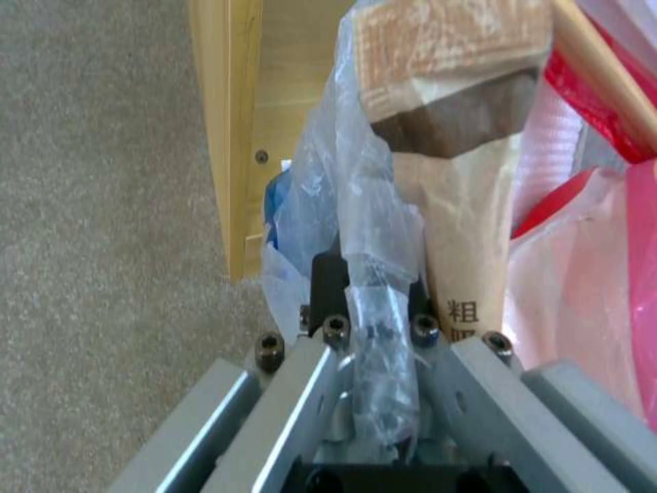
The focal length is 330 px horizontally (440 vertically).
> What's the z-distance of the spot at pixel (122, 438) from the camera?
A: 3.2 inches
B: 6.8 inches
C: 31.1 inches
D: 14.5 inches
D: 14.5 inches
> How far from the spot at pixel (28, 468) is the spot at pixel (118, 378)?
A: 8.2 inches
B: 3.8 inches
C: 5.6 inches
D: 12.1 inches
B: 3.8 inches
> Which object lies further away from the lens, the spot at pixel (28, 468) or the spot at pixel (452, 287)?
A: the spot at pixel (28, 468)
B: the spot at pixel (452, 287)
A: the spot at pixel (28, 468)
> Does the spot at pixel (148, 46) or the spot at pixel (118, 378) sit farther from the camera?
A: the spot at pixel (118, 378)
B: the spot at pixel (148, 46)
B: the spot at pixel (148, 46)
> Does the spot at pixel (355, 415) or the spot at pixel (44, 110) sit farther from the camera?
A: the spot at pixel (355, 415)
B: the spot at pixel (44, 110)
B: the spot at pixel (44, 110)
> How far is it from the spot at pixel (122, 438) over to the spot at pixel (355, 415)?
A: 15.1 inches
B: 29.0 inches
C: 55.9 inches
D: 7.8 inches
A: 15.1 inches
